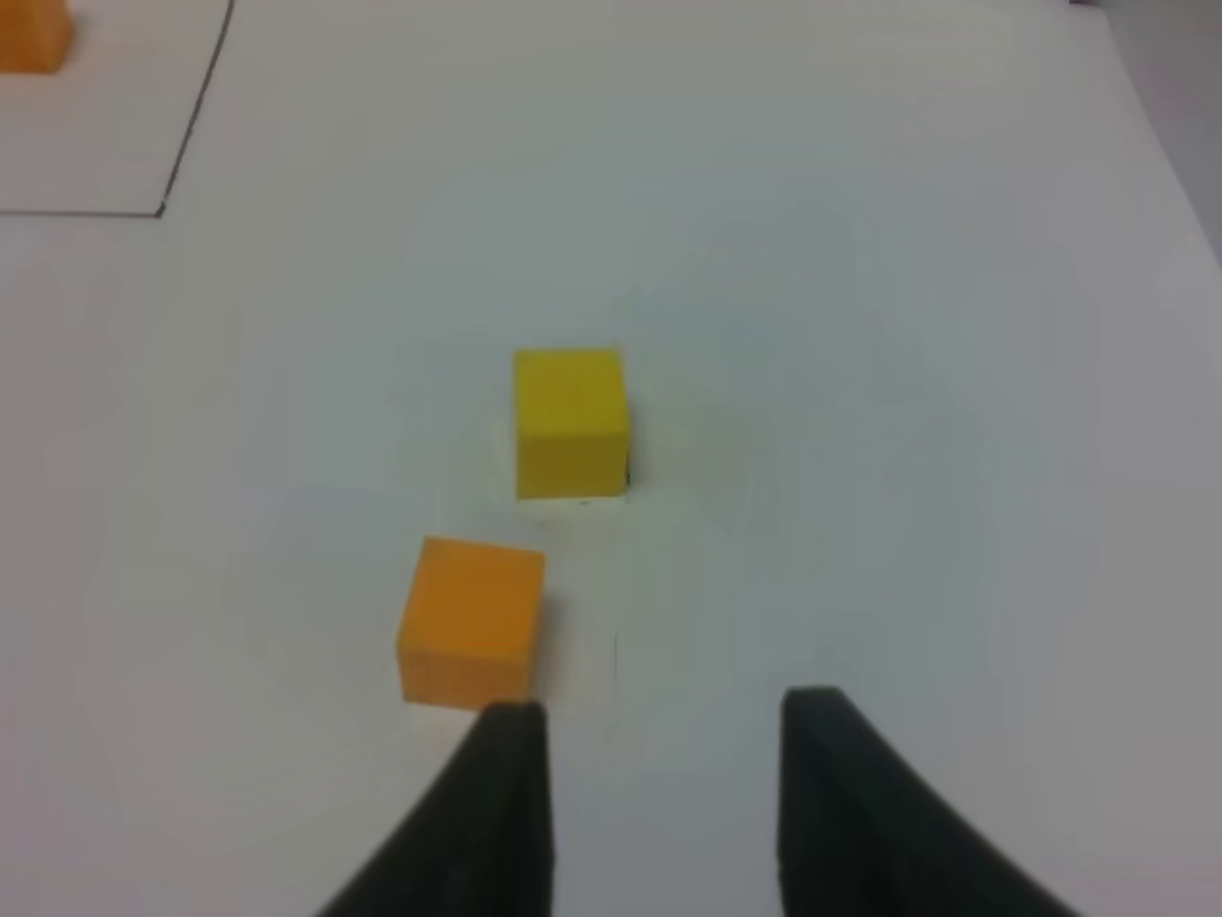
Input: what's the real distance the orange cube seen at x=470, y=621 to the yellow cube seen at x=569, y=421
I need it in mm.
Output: 85 millimeters
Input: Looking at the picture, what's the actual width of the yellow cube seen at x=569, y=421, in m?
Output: 0.040 meters
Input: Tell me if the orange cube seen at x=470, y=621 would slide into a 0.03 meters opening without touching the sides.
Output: No
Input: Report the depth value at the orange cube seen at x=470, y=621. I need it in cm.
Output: 35.4 centimeters
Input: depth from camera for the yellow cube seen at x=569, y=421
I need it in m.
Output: 0.402 meters
